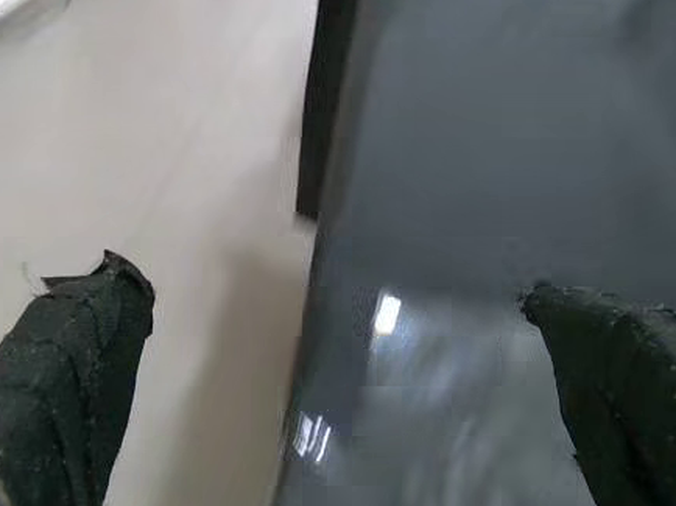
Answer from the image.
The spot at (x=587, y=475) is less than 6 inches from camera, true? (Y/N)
Y.
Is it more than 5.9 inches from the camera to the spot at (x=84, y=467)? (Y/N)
N.
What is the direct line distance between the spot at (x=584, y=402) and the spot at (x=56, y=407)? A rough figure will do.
Roughly 3 inches.
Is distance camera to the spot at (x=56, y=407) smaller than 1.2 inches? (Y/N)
N.
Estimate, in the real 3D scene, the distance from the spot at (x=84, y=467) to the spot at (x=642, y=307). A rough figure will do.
Roughly 3 inches.
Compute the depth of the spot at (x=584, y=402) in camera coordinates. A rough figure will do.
Roughly 4 inches.
